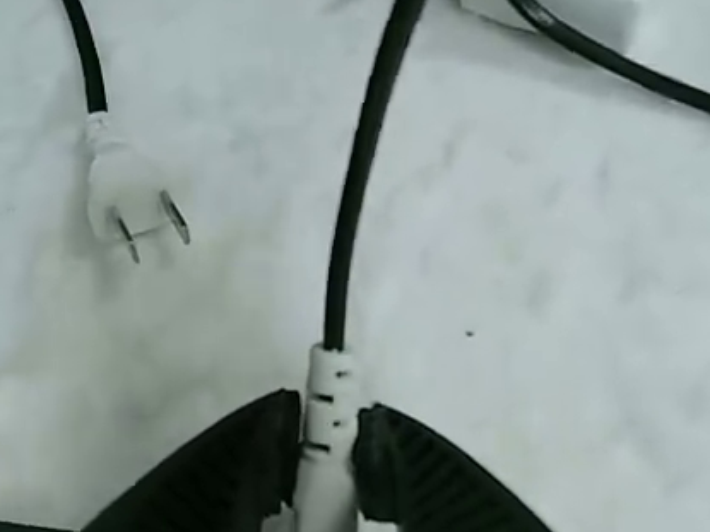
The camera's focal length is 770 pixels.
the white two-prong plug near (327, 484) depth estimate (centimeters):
13
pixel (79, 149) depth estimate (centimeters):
22
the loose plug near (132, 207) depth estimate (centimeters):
20
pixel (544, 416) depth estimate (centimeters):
17
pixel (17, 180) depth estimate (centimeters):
22
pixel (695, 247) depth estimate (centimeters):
18
